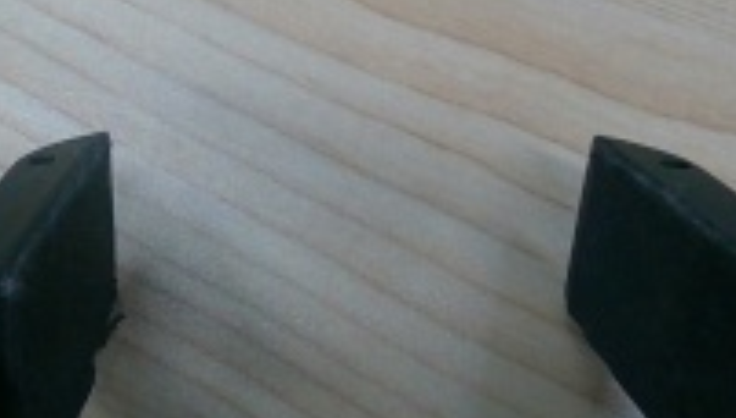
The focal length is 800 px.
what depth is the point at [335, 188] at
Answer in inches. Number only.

4.5

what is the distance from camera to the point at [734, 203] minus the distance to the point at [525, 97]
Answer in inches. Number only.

-1.8

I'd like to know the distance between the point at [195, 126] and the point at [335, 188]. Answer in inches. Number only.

0.9

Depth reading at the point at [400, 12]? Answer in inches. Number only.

5.1

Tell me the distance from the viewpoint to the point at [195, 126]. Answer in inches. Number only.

4.6

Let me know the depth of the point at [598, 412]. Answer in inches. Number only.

4.1

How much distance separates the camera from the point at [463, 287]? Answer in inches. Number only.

4.3

